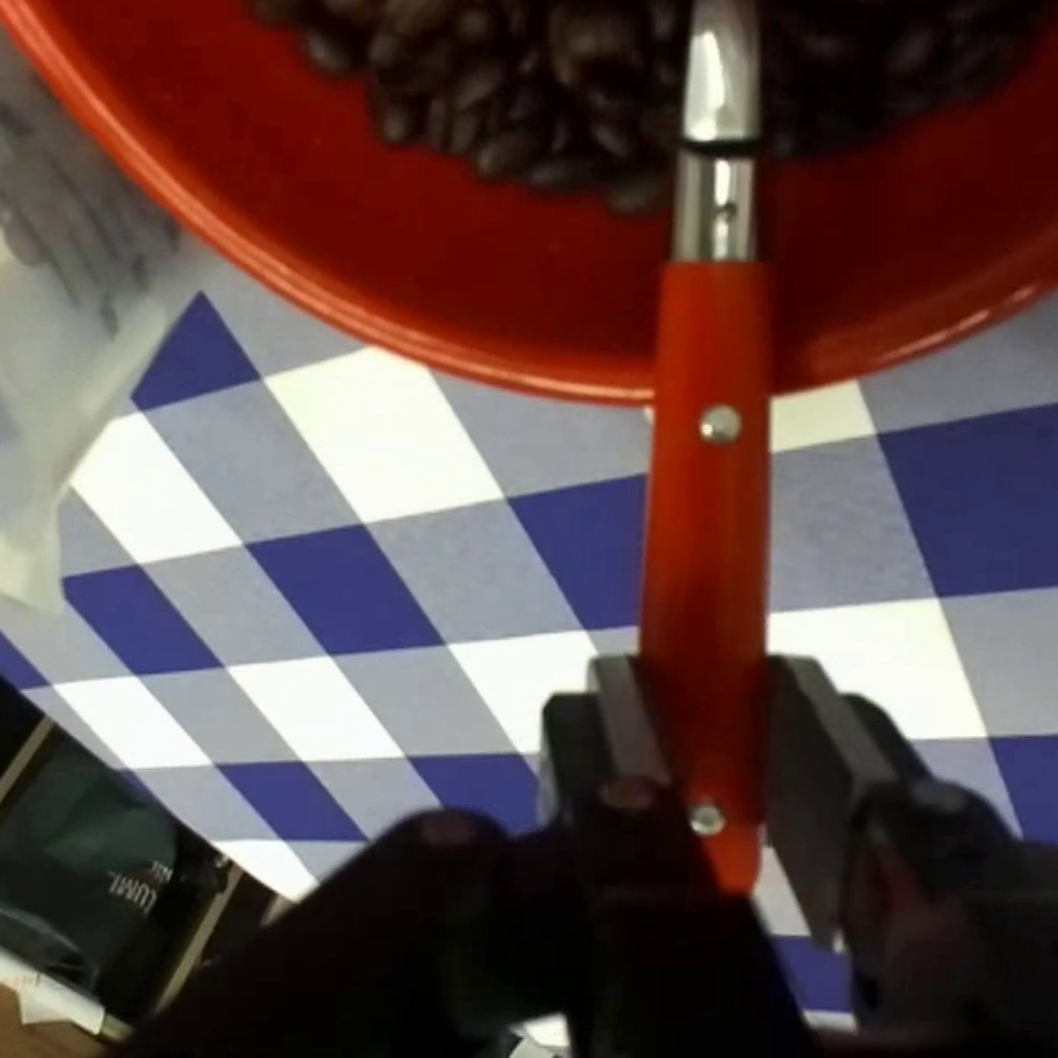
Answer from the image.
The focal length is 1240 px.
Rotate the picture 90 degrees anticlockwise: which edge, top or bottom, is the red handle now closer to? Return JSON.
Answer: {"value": "top"}
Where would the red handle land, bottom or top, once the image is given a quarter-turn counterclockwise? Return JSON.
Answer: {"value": "top"}
